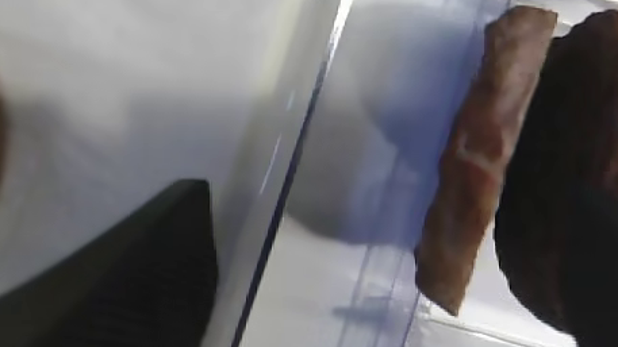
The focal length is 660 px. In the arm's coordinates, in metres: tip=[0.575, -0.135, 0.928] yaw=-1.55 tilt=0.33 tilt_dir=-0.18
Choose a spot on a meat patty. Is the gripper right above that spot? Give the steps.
Meat patty: at (603, 122)
Where the gripper would land: (367, 128)
Gap right in the picture: about 0.057 m
Gap up in the picture: about 0.012 m
Picture right, in the arm's axes = (cos(yaw), sin(yaw)) = (cos(-1.55), sin(-1.55)) = (0.021, -1.000)
Picture up, in the arm's axes = (-sin(yaw), cos(yaw)) = (1.000, 0.021)
Move = gap right * picture right + gap up * picture up = 0.057 * (0.021, -1.000) + 0.012 * (1.000, 0.021) = (0.013, -0.057) m
Target = tip + move = (0.575, -0.135) + (0.013, -0.057) = (0.588, -0.192) m
Length of the move = sqrt(0.013^2 + (-0.057)^2) = 0.058 m
Lined up (within 0.02 m)? 0.058 >= 0.02, so no
